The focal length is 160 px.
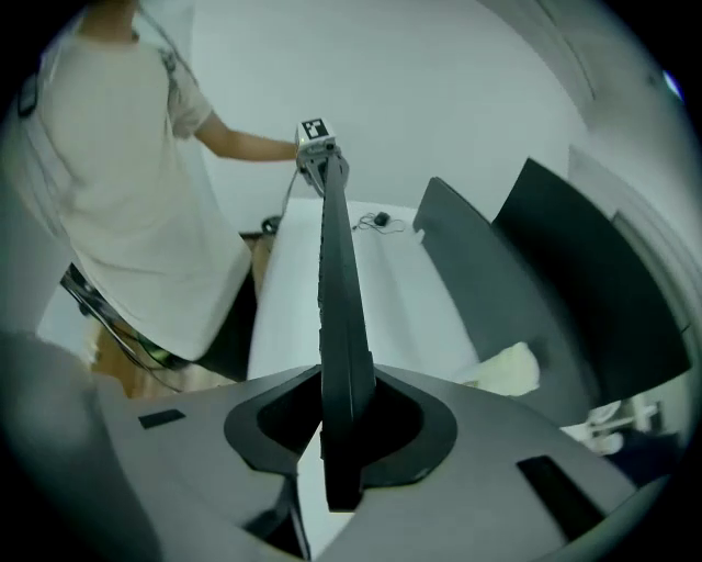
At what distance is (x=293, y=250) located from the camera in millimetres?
550

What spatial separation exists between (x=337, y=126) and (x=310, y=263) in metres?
0.953

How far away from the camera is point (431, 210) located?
0.568 meters

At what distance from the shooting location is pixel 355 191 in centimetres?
113.4

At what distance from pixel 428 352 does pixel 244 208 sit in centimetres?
169.9

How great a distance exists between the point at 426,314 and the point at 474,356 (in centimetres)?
19.2

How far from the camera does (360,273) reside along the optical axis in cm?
53.2

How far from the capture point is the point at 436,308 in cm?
48.0

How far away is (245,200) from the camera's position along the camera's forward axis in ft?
4.067

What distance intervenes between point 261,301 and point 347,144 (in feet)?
3.516

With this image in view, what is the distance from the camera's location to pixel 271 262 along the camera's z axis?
505mm

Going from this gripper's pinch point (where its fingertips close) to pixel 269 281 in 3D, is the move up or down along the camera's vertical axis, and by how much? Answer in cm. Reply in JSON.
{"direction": "up", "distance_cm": 5.2}

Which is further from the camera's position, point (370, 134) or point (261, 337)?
point (370, 134)

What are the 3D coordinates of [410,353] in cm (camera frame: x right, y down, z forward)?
(15.9, 18.5, 38.7)

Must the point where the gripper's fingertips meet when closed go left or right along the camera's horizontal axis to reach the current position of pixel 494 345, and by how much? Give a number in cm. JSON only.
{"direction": "right", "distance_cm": 37.2}

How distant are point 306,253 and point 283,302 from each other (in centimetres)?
19.8

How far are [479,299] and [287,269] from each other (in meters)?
0.562

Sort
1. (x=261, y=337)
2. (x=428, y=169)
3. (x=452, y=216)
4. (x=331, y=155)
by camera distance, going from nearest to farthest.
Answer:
(x=331, y=155)
(x=261, y=337)
(x=452, y=216)
(x=428, y=169)

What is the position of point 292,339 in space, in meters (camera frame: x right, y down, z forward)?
(-0.134, 0.141, 0.375)

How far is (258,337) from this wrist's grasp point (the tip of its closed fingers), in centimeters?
34.4

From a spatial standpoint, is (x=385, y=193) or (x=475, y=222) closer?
(x=475, y=222)

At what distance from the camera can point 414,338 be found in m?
0.414

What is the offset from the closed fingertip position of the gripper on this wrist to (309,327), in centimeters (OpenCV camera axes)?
(-8.9, 6.3, 29.2)

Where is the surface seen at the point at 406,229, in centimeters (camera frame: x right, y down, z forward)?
(27.0, -23.8, 72.8)

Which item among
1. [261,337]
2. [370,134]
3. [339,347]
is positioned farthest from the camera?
[370,134]

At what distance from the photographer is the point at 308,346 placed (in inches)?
14.63

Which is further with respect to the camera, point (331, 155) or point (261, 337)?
point (261, 337)
